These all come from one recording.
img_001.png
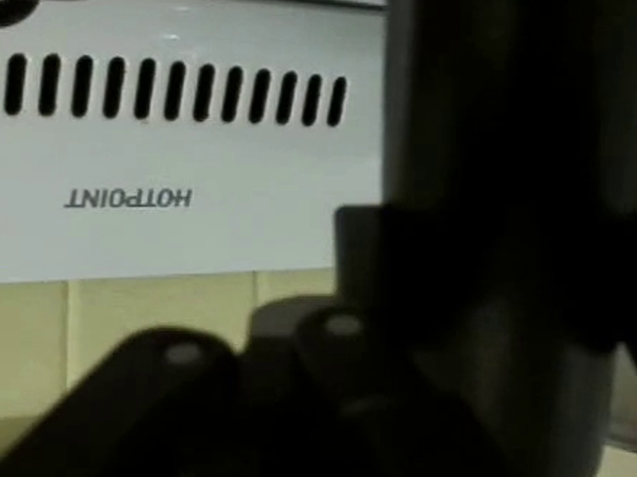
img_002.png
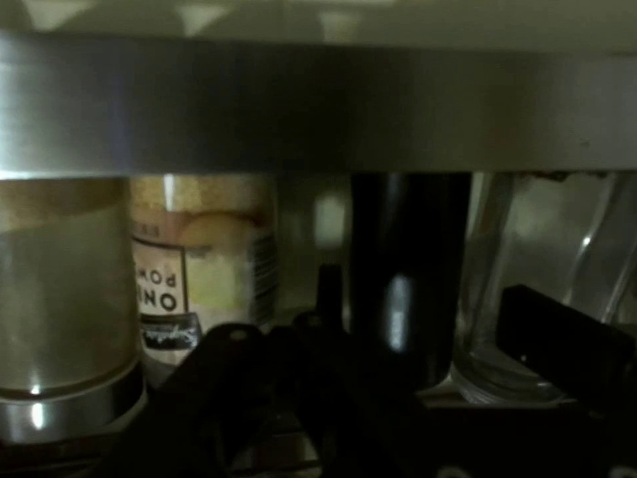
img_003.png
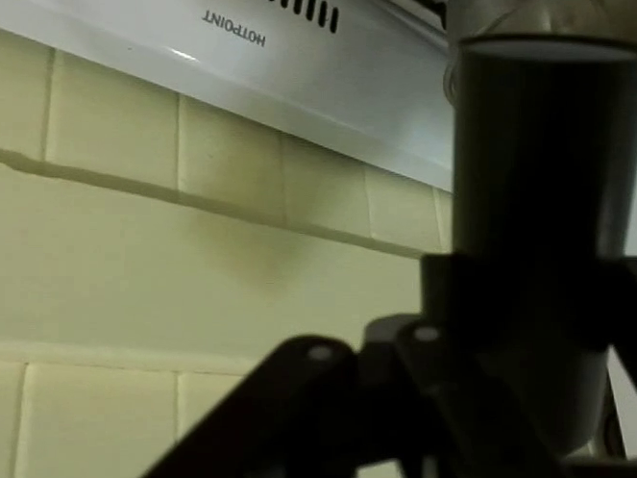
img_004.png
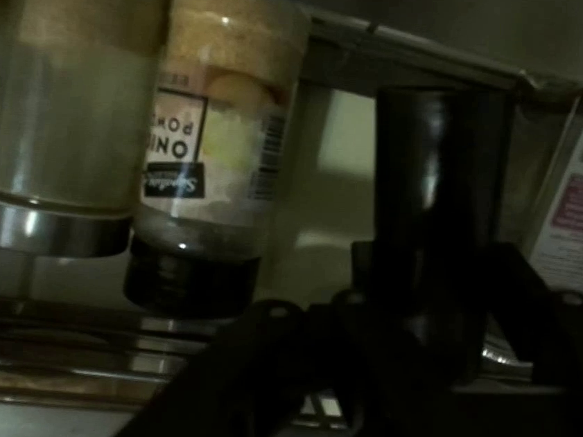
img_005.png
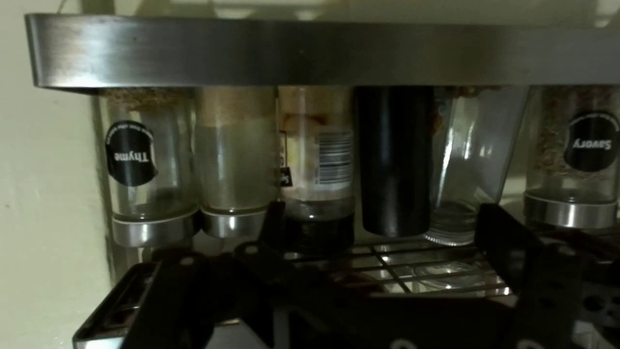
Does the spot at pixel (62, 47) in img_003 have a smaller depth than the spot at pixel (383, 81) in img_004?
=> no
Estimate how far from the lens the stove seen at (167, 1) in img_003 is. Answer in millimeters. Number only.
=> 433
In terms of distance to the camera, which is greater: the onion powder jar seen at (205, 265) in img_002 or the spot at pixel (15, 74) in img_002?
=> onion powder jar seen at (205, 265) in img_002
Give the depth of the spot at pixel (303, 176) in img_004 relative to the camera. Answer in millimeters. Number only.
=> 201
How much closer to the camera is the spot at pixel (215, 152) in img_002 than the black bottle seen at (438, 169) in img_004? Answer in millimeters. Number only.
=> 36
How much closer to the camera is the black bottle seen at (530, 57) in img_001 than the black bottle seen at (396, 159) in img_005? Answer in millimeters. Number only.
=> 55
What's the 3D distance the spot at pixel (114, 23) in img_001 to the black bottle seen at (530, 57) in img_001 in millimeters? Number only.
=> 230
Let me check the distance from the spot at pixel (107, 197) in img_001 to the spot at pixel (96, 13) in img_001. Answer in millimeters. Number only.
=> 65
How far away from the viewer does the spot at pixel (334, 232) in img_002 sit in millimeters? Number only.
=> 183
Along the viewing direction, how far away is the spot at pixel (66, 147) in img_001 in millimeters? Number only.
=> 350
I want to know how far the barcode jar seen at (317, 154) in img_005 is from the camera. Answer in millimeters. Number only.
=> 185
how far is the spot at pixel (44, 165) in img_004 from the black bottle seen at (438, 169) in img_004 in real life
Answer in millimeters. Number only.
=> 110
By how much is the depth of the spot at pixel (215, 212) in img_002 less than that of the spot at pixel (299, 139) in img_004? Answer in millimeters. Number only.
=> 67
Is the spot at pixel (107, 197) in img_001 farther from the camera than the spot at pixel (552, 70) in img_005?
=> yes
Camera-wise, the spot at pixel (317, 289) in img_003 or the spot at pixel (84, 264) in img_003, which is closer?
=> spot at pixel (84, 264) in img_003
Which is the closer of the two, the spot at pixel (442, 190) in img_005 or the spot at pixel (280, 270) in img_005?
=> spot at pixel (280, 270) in img_005
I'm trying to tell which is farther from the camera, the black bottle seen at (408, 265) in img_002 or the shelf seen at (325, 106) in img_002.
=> black bottle
